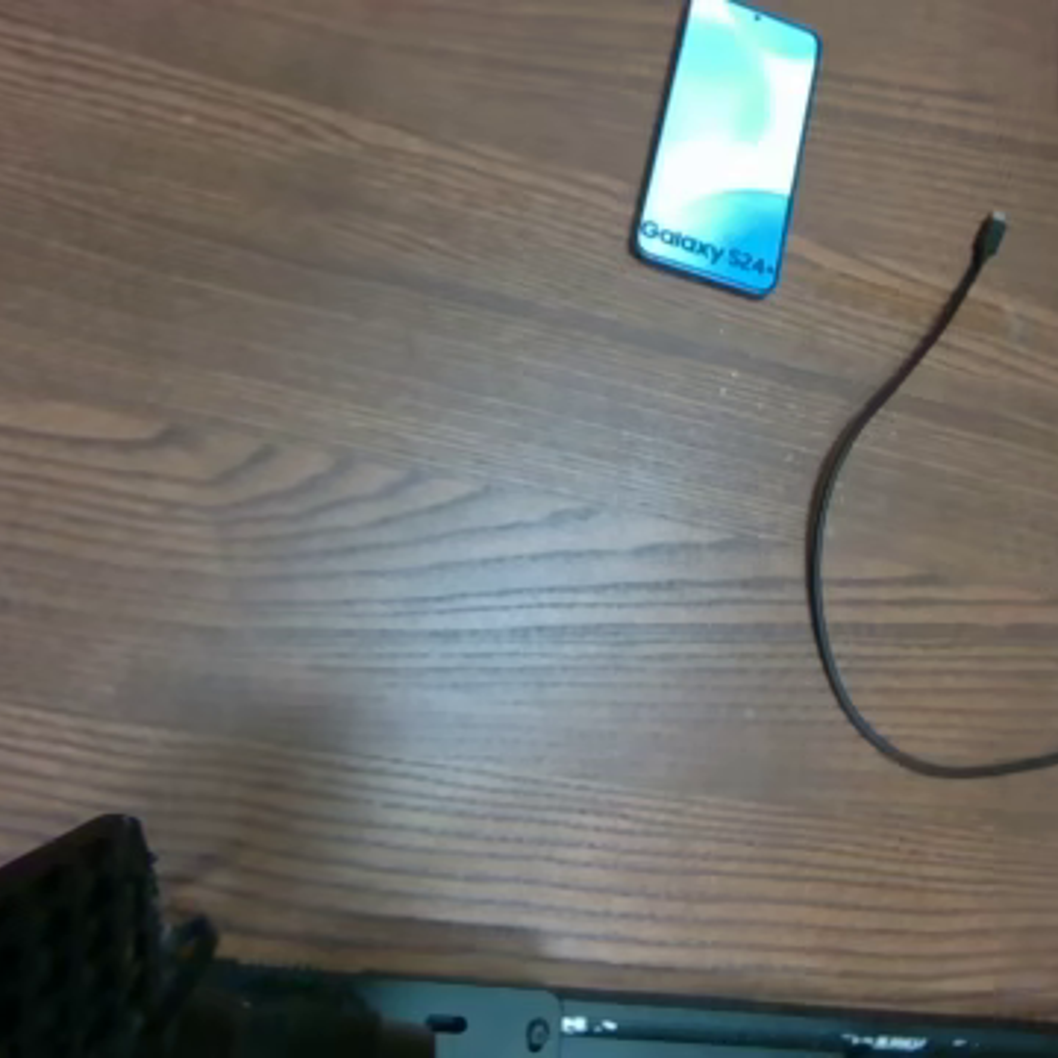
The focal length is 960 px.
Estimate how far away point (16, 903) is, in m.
0.070
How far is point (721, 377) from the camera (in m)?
0.463
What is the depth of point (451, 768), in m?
0.399
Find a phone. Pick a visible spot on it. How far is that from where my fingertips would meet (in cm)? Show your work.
Where the fingertips would meet: at (610, 869), depth ≈ 9.5 cm
Phone: at (724, 166), depth ≈ 47.6 cm
Ahead = object depth - fingertip depth = 47.6 - 9.5 = 38.1 cm
Right of the fingertips ≈ 5.3 cm
Down from the fingertips ≈ -21.6 cm
Distance = √(ahead² + right² + down²) = √(38.1² + 5.3² + (-21.6)²) = 44.1 cm
